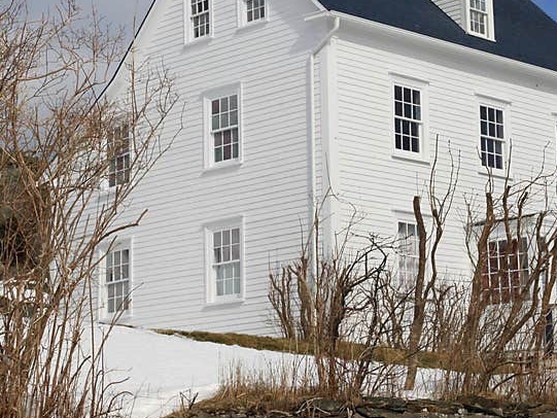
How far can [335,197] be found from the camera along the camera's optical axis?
20581 mm

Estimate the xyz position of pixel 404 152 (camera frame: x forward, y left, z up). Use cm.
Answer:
(2230, -247, 110)

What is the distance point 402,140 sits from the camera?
22569 millimetres

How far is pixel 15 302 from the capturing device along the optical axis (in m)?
8.36

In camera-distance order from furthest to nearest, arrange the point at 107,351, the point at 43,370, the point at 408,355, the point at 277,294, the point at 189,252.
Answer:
the point at 189,252, the point at 277,294, the point at 107,351, the point at 408,355, the point at 43,370

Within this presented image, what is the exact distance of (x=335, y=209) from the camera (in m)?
20.9

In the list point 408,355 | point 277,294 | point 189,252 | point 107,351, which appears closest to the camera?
point 408,355

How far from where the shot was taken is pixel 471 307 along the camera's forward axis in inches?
427

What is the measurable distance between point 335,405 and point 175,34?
16.6 m

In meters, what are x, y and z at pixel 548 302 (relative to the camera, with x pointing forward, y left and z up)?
(11.13, -2.64, -0.91)

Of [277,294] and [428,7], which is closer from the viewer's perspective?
[277,294]

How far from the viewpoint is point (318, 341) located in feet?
33.5

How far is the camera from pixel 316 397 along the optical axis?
9349 mm

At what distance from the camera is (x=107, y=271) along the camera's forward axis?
83.0 feet

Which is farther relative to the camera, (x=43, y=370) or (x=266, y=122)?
(x=266, y=122)

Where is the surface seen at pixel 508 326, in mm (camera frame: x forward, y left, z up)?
(10674, -2151, -1104)

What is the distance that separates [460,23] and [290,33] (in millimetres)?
4560

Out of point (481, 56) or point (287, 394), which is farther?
point (481, 56)

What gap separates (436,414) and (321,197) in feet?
37.7

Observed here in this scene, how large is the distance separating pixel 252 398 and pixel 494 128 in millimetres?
15883

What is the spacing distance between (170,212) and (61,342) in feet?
51.6

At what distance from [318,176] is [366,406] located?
11.9 m

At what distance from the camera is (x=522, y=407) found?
991 cm
